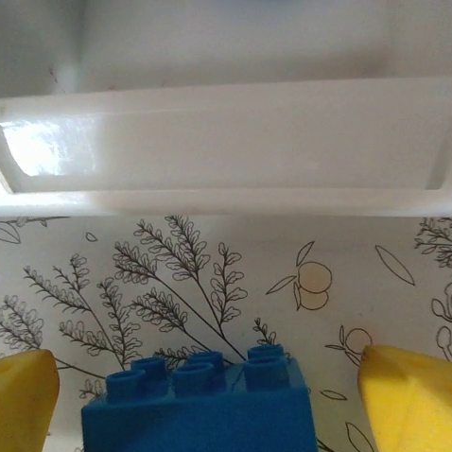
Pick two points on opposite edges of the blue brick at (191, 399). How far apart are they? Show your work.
Real size ≈ 4.6 cm
Edge pixels: (96, 399), (309, 399)
Apparent size = 309 - 96 = 213 px
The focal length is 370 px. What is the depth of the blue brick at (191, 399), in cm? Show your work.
Depth = focal length × real size / apparent size = 370 × 4.6 / 213 = 8.0 cm
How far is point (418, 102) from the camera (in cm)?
6.2
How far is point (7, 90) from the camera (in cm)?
8.8
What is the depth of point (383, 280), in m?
0.101
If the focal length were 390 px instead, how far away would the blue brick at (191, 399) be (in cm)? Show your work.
Depth = focal length × real size / apparent size = 390 × 4.6 / 213 = 8.4 cm
